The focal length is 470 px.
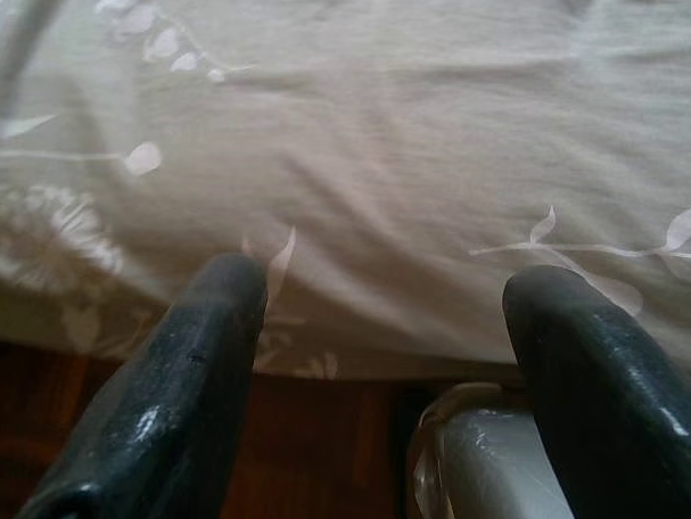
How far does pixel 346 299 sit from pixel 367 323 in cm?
1.9

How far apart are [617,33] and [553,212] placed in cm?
11.7

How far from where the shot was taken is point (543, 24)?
26.1 centimetres

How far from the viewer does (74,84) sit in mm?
284

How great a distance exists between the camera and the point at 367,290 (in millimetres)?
255

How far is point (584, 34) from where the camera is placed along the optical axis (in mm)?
257

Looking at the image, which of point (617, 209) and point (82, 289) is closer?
point (617, 209)

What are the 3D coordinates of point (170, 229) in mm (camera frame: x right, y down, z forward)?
(-100, -17, 262)

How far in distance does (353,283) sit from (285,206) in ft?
0.19

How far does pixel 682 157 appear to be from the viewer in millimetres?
234

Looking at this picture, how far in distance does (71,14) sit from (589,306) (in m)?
0.35

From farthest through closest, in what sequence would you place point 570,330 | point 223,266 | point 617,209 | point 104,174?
point 104,174 > point 617,209 > point 223,266 > point 570,330

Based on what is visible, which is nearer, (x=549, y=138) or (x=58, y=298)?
(x=549, y=138)

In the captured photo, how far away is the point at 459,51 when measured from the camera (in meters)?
0.26

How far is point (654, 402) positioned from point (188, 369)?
0.06 m

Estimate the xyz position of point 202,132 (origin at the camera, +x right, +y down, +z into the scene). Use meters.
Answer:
(-0.084, -0.074, 0.268)

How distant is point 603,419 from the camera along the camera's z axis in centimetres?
6.4

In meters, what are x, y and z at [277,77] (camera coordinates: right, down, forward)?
(-0.041, -0.108, 0.271)

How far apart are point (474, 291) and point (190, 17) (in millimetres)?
243

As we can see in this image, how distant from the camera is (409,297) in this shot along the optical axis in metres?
0.25

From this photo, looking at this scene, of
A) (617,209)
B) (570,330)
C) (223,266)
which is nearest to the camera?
(570,330)

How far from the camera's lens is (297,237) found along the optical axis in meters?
0.26

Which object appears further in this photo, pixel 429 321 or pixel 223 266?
pixel 429 321
